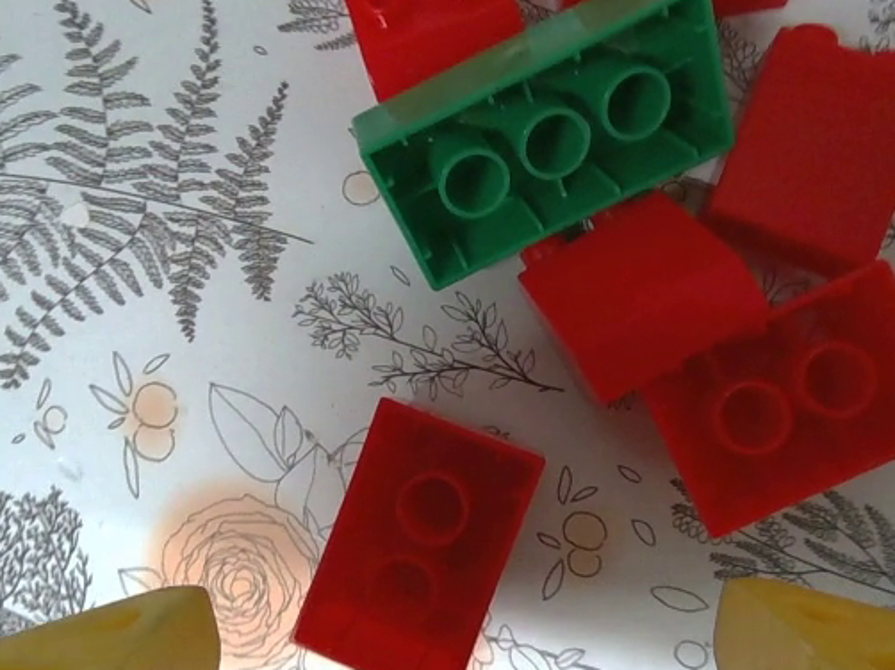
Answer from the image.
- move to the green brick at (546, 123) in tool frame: 1.6 cm right / 5.5 cm up / 6.4 cm forward.
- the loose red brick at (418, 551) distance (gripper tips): 3.3 cm.
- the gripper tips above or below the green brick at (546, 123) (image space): Below.
